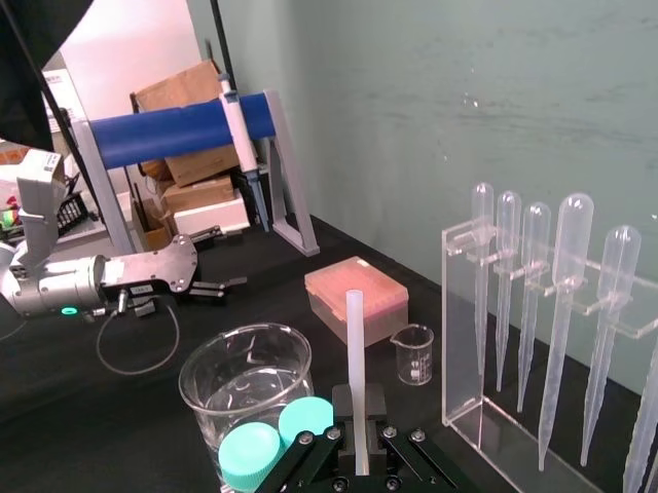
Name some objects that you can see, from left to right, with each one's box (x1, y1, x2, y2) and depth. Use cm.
- black plastic basket: [0, 192, 89, 245], 126.3 cm
- brown cardboard box: [136, 61, 239, 186], 167.2 cm
- brown cardboard box: [162, 177, 234, 213], 175.8 cm
- white box: [174, 191, 250, 235], 178.2 cm
- small glass beaker: [179, 323, 314, 484], 33.6 cm
- turquoise cap: [218, 422, 283, 493], 21.5 cm
- plastic transfer pipette: [219, 74, 269, 231], 59.3 cm
- turquoise cap: [279, 396, 334, 448], 23.5 cm
- pink pipette tip box: [304, 257, 408, 346], 46.1 cm
- small glass beaker: [390, 325, 434, 386], 42.6 cm
- clear acrylic pipette rack: [442, 221, 658, 493], 32.4 cm
- plastic transfer pipette: [471, 183, 494, 375], 25.7 cm
- plastic transfer pipette: [496, 191, 521, 391], 23.7 cm
- plastic transfer pipette: [517, 202, 551, 412], 21.8 cm
- plastic transfer pipette: [538, 193, 594, 470], 19.3 cm
- plastic transfer pipette: [581, 226, 642, 466], 18.0 cm

